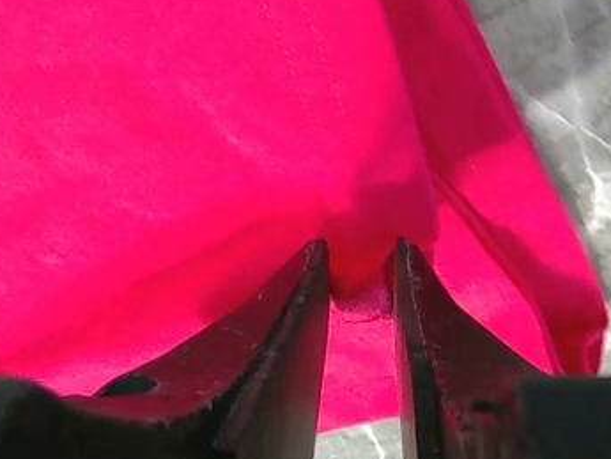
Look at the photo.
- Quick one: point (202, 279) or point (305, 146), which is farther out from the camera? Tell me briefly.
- Point (202, 279), I'd say.
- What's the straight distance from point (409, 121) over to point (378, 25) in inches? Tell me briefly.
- 0.8 in or so.
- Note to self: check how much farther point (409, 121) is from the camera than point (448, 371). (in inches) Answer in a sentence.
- Depth difference is 2.4 in.
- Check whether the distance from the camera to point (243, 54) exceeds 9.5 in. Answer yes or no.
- no
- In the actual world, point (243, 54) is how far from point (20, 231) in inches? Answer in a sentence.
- The distance is about 3.1 in.
